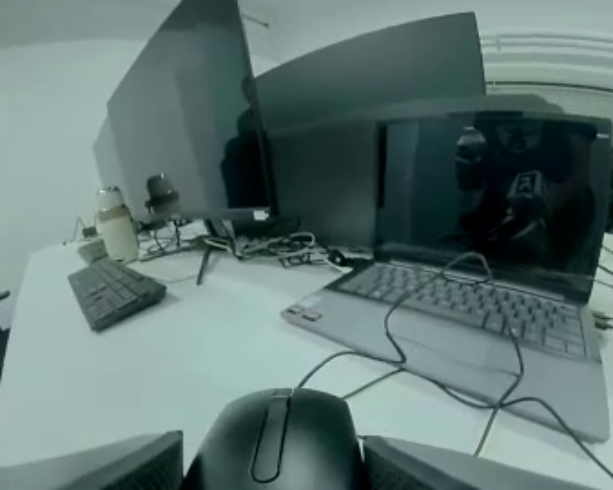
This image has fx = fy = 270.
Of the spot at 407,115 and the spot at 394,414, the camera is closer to the spot at 394,414.
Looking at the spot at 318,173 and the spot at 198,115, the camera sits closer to the spot at 198,115.
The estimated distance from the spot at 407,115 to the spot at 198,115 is 305 mm.
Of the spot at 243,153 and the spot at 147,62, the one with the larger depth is the spot at 147,62.
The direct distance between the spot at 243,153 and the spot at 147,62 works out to 329 mm.
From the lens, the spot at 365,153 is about 446 mm away.
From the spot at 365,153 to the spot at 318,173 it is 106 mm.
